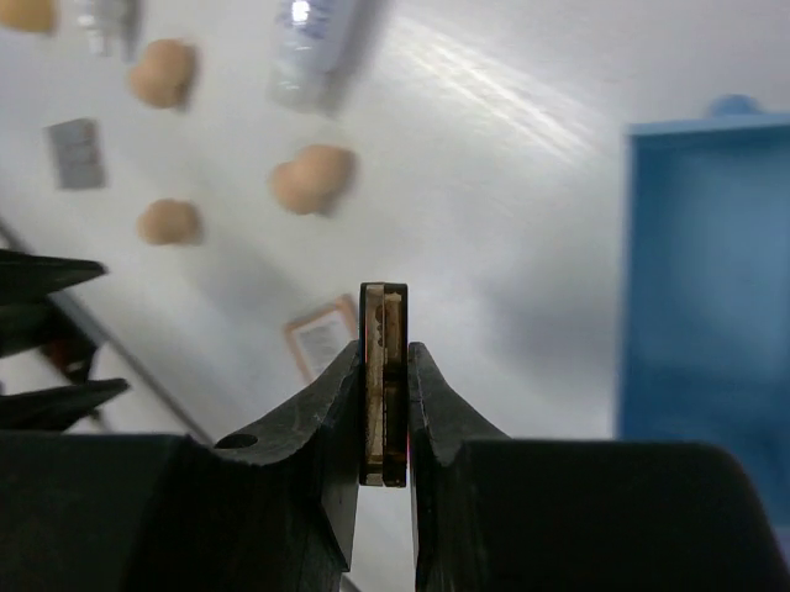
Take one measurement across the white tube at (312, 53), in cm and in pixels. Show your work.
Actual span ~ 3.9 cm
Endpoints: (278, 51), (341, 56)
Span in pixels = sqrt((341 - 278)**2 + (56 - 51)**2) = 63 px
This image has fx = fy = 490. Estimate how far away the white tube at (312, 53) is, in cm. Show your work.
Distance from the camera = focal length * actual span / span in pixels = 490 * 3.9 / 63 = 30.3 cm
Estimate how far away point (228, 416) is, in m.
0.47
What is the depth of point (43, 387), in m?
0.65
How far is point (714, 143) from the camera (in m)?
0.22
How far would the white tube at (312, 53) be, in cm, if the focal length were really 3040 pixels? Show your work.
Distance from the camera = focal length * actual span / span in pixels = 3040 * 3.9 / 63 = 188.2 cm
